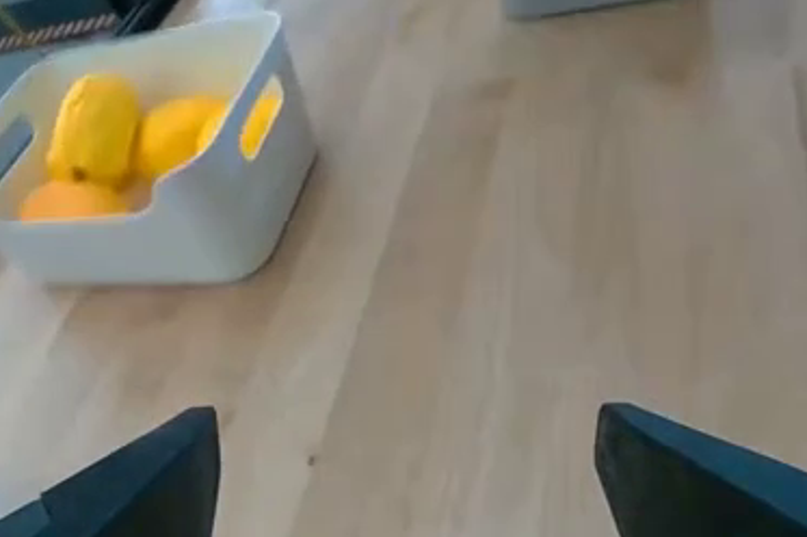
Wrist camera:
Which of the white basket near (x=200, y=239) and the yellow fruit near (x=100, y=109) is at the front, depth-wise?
That would be the white basket.
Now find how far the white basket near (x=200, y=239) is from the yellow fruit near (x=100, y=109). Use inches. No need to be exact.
About 5 inches.
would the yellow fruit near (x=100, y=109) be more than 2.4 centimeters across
yes
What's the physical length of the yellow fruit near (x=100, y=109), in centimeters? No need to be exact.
About 7 centimeters, I think.
